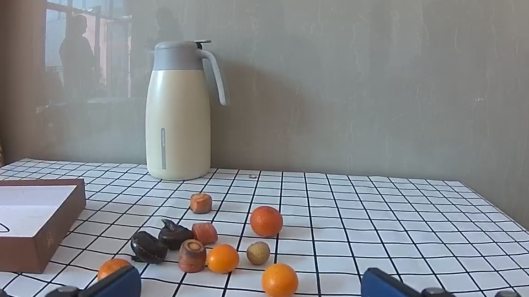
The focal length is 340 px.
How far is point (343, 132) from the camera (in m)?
0.730
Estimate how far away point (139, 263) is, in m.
0.371
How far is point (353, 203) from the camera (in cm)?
57.3
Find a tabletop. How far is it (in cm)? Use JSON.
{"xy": [397, 208], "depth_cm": 55.3}
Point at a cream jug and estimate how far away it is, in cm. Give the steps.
Pixel: (177, 116)
Edge pixels: (145, 110), (210, 110)
Size in pixels = 210 − 145 = 65 px
Real size ≈ 13.0 cm
Depth = focal length × real size / size in pixels = 340 × 13.0 / 65 = 68.0 cm
